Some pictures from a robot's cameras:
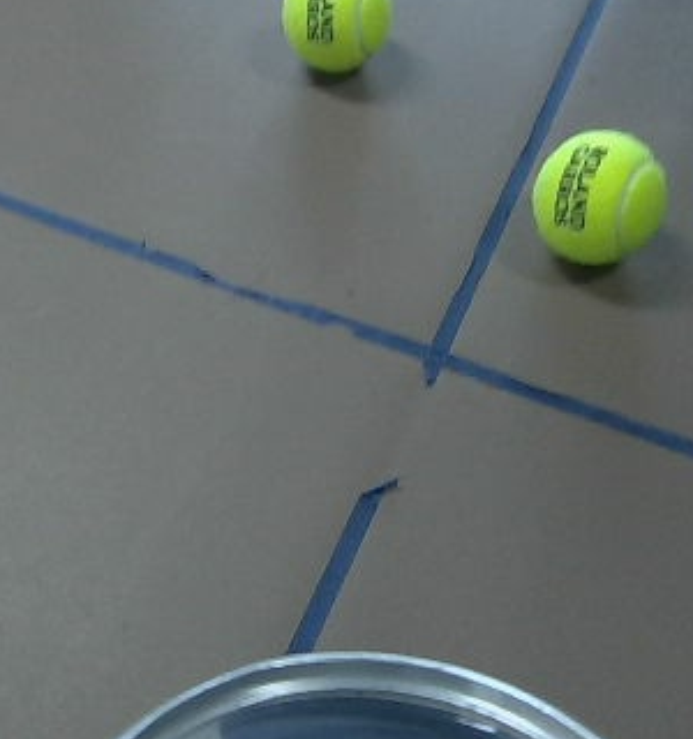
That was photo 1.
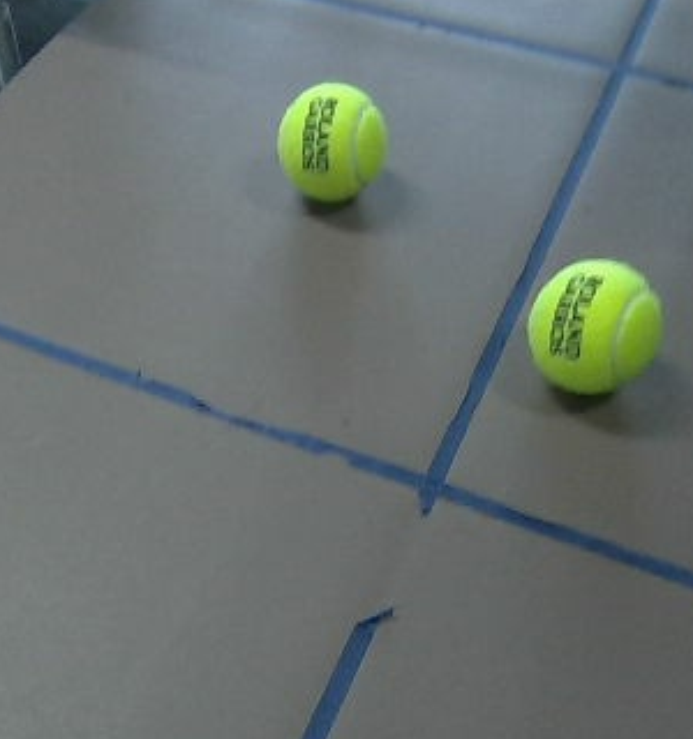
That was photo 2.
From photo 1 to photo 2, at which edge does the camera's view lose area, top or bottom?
bottom

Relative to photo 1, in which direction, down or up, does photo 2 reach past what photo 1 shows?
up

